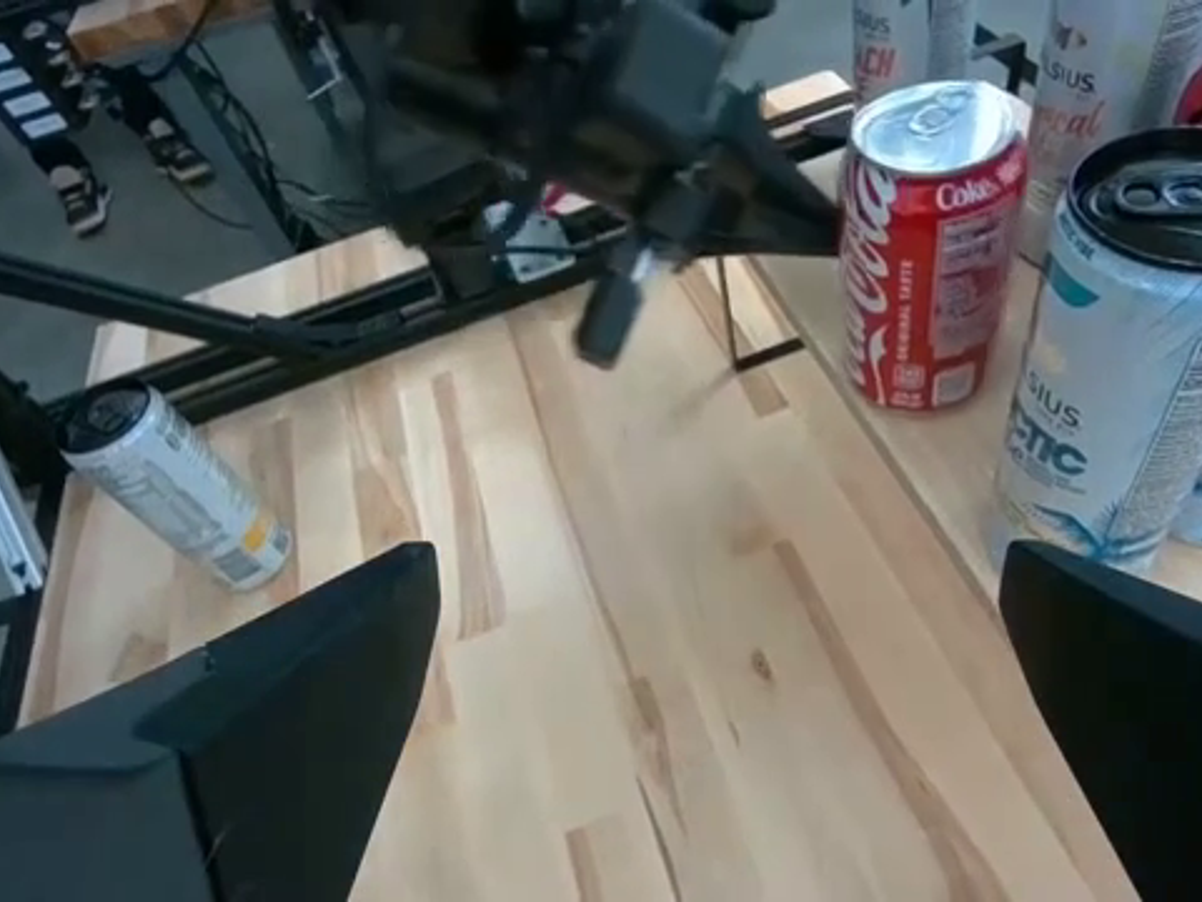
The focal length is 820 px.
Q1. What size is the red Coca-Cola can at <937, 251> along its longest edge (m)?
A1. 0.129

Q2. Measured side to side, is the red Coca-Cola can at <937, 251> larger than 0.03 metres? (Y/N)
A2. Y

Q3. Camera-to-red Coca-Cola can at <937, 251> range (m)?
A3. 0.284

